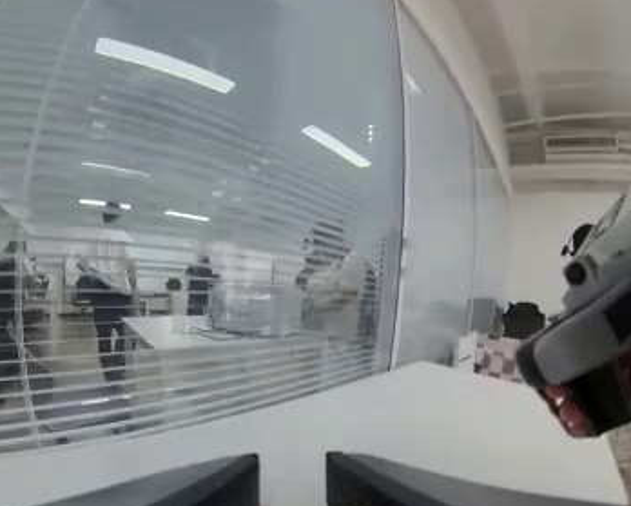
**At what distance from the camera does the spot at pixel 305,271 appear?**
57.5cm

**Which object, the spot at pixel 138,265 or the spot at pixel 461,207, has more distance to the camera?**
the spot at pixel 461,207

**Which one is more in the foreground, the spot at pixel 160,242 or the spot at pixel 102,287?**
the spot at pixel 102,287

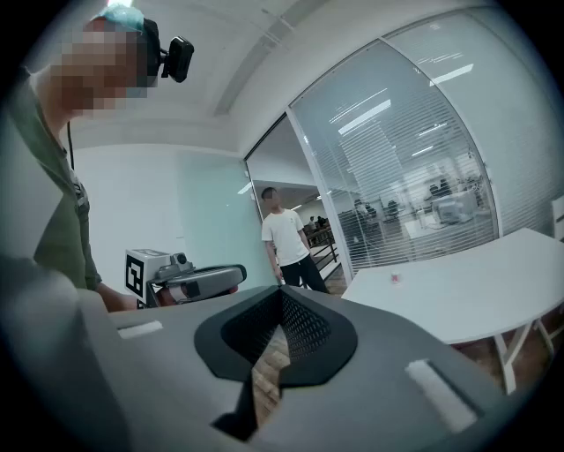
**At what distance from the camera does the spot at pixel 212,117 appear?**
162.3cm

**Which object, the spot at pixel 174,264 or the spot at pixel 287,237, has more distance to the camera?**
the spot at pixel 287,237

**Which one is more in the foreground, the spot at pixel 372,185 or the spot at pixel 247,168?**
the spot at pixel 372,185

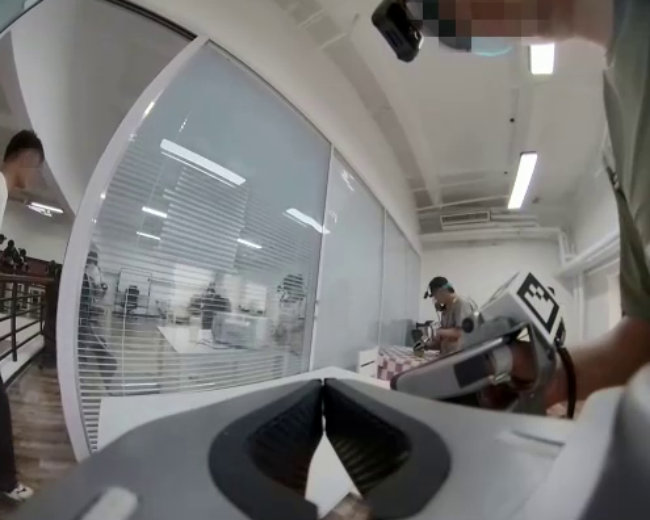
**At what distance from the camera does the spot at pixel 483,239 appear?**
375.0cm

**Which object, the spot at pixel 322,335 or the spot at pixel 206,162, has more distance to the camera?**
the spot at pixel 322,335

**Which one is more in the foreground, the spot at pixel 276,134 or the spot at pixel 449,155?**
the spot at pixel 276,134

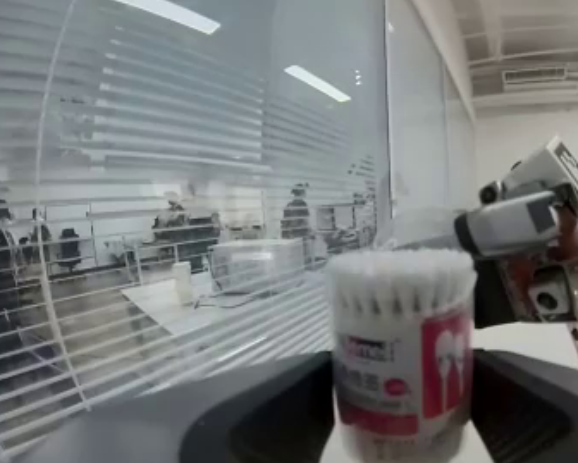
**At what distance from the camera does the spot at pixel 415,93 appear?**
108.3cm

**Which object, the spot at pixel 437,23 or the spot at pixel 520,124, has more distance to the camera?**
the spot at pixel 520,124

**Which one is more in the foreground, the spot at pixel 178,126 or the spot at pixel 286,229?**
the spot at pixel 178,126

